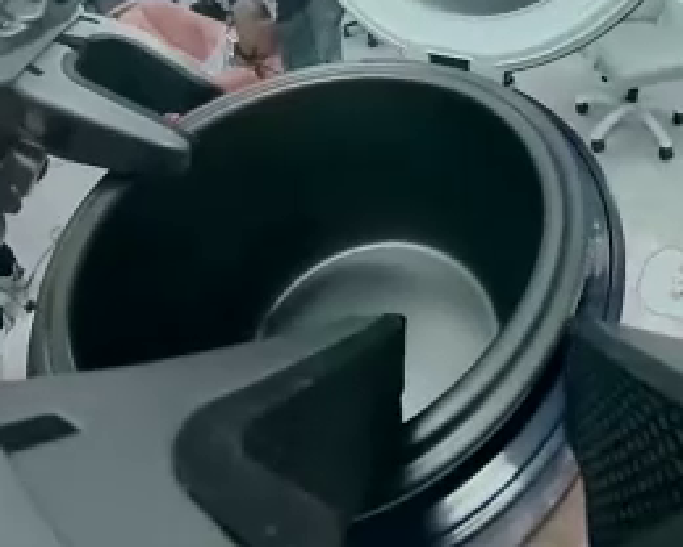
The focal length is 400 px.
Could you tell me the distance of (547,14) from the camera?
0.149m

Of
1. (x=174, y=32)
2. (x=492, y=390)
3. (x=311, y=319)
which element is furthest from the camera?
(x=174, y=32)

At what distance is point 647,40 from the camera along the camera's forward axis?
1025 mm

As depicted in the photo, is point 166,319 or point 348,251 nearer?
point 166,319

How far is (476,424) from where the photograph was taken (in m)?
0.104

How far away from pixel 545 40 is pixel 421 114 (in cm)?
8.6

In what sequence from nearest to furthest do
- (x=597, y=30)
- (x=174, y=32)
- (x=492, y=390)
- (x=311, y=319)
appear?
(x=492, y=390), (x=597, y=30), (x=311, y=319), (x=174, y=32)

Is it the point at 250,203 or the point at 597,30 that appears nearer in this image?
the point at 597,30

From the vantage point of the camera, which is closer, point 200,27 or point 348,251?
point 348,251

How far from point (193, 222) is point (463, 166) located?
0.176 m

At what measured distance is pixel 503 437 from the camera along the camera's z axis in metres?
0.106

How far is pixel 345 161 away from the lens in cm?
27.2

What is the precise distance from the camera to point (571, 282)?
0.347 ft

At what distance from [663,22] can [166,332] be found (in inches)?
76.59

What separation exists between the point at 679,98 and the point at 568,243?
211.6 cm

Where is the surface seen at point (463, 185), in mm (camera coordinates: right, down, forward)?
(72, -51, 229)

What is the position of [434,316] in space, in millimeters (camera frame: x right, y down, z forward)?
(61, 31, 275)

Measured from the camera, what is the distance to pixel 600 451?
0.083 m

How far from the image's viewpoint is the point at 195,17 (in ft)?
5.648

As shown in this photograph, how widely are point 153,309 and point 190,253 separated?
0.170 ft

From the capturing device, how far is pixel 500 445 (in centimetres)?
10.5

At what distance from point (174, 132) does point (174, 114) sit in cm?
5.9

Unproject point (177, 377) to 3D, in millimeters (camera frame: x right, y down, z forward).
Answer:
(-28, 18, 73)
